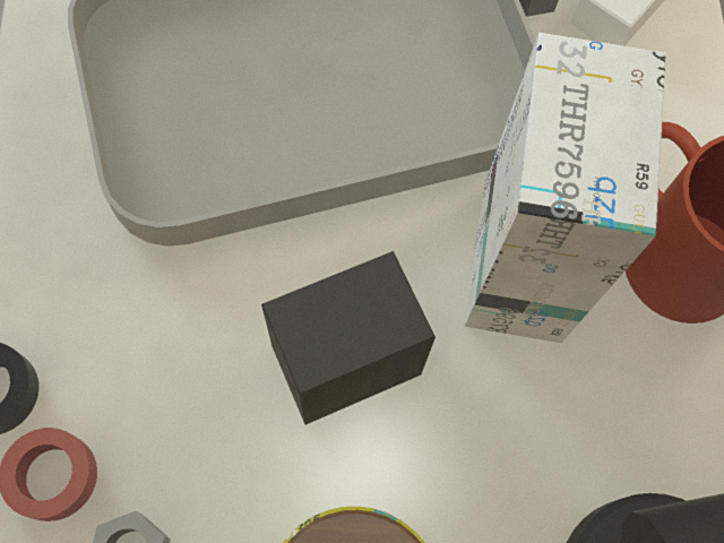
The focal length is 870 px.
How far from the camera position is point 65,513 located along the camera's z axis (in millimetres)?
499

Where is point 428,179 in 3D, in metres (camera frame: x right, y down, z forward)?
(0.044, -0.062, 0.584)

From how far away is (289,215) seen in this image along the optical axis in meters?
0.575

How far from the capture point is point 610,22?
613mm

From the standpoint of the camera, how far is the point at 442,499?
52.0 cm

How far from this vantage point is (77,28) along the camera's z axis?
606mm

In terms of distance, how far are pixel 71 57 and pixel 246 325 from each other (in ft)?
0.786

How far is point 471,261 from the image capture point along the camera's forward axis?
574 mm

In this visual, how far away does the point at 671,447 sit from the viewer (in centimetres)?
53.5

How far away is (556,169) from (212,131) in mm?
281

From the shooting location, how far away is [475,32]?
63.5cm

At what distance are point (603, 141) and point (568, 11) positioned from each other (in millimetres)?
277

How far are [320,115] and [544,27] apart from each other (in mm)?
182

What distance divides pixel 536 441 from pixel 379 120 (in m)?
0.242

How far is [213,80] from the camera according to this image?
0.614m

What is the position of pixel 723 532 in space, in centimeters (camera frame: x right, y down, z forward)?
(14.7, 10.6, 35.2)

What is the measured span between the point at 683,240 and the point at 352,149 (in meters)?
0.227

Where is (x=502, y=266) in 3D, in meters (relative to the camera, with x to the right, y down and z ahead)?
(0.074, -0.003, 0.455)
